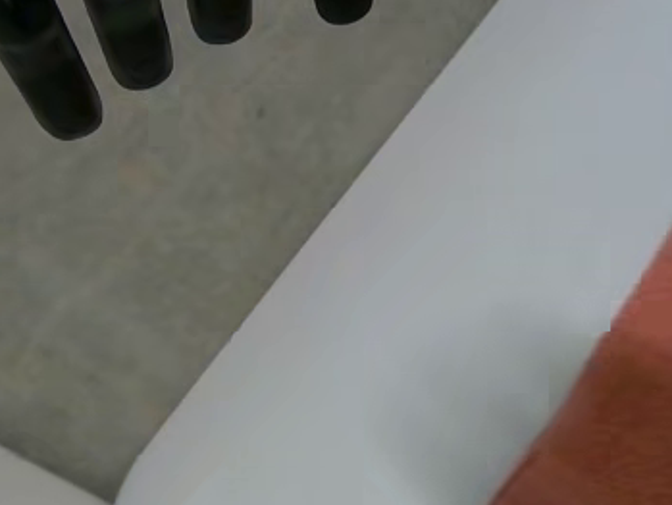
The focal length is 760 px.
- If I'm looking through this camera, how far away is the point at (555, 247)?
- 35.2 centimeters.
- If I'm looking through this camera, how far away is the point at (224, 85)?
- 63.2 centimeters.
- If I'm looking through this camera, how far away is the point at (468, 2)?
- 66.8 centimeters.
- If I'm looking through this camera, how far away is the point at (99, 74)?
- 60.2 centimeters.
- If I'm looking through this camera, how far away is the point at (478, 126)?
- 52.3 centimeters.
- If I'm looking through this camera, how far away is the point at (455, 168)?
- 50.7 centimeters.
